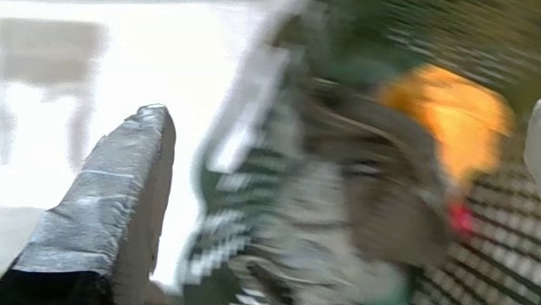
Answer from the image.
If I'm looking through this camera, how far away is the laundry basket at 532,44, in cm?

53.5 centimetres

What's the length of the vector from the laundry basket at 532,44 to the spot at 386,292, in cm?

33.0 centimetres

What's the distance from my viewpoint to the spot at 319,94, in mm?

561 millimetres

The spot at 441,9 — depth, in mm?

563 millimetres

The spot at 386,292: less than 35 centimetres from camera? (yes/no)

No

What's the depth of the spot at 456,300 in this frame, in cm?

60.6 centimetres

